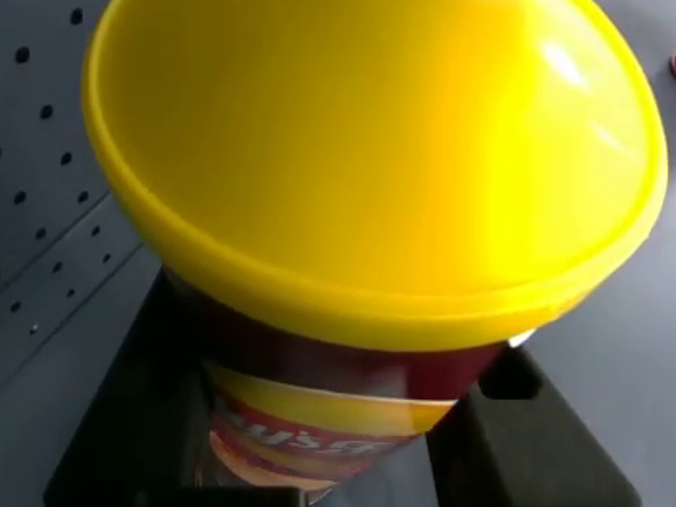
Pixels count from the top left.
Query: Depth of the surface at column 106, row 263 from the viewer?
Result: Approx. 27.3 centimetres
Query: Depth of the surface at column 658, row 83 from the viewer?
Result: Approx. 41.3 centimetres
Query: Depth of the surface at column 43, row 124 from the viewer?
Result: Approx. 20.5 centimetres
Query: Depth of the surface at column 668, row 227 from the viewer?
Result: Approx. 33.3 centimetres
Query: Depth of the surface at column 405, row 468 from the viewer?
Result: Approx. 23.8 centimetres
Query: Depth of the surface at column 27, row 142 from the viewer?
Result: Approx. 20.1 centimetres
